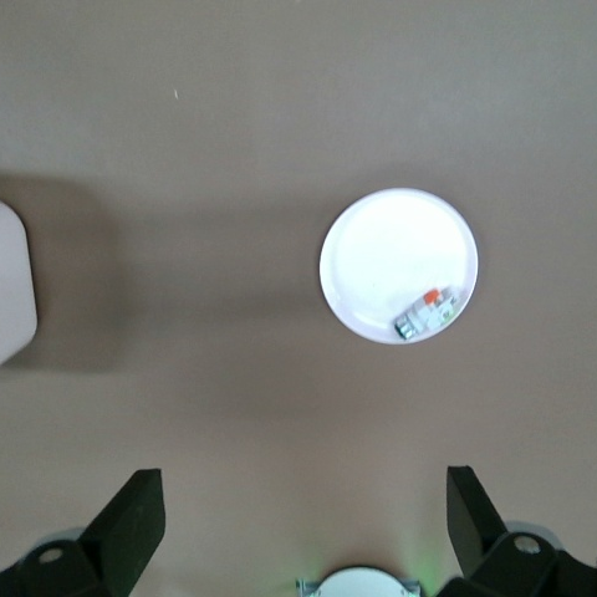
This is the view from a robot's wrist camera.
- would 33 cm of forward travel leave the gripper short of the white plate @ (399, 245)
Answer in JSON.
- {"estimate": true}
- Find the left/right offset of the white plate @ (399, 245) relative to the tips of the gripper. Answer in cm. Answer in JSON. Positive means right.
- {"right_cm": 8.9}
